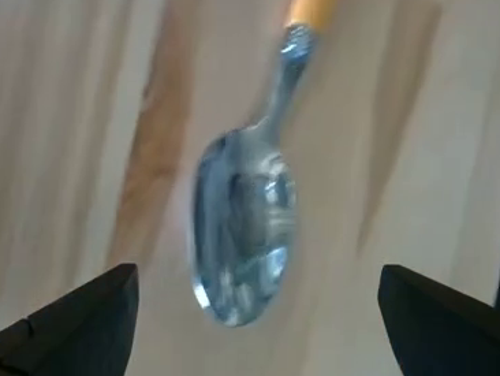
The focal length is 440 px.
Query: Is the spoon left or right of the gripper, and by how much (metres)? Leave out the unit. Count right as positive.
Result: -0.005
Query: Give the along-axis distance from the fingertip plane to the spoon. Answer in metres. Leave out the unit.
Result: 0.054
